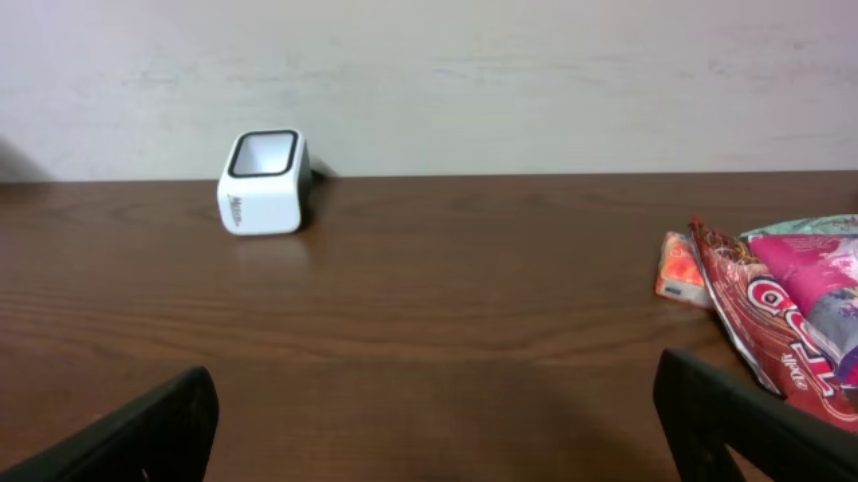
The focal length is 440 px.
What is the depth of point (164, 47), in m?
0.547
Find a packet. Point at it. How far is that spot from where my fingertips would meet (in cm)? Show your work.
Where the fingertips would meet: at (424, 398), depth ≈ 9.5 cm
Packet: at (775, 339), depth ≈ 29.1 cm
Forward = object depth - fingertip depth = 29.1 - 9.5 = 19.6 cm
Right of the fingertips ≈ 23.7 cm
Down from the fingertips ≈ 3.3 cm
Straight-line distance = sqrt(forward^2 + right^2 + down^2) = sqrt(19.6^2 + 23.7^2 + 3.3^2) = 30.9 cm
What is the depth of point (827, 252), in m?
0.317
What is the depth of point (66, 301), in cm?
40.7
